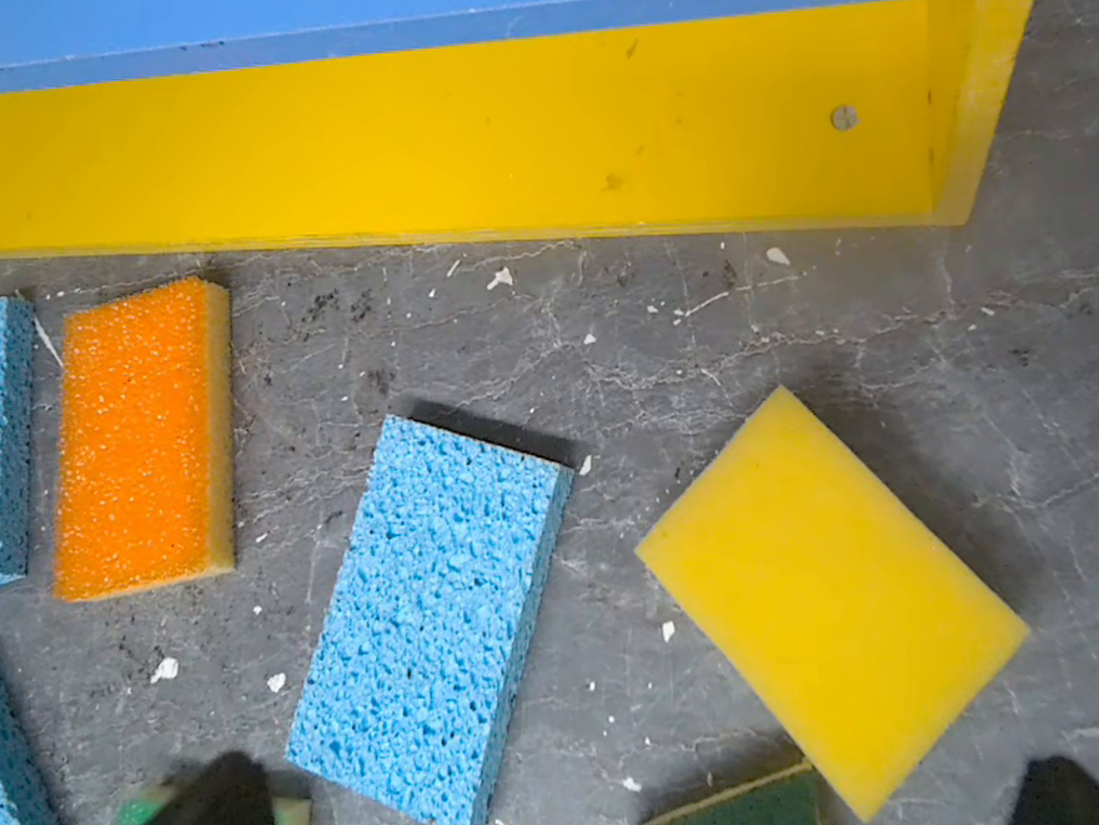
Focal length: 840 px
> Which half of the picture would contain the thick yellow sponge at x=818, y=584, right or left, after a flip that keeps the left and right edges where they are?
right
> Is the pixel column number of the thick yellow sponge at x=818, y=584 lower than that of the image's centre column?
no
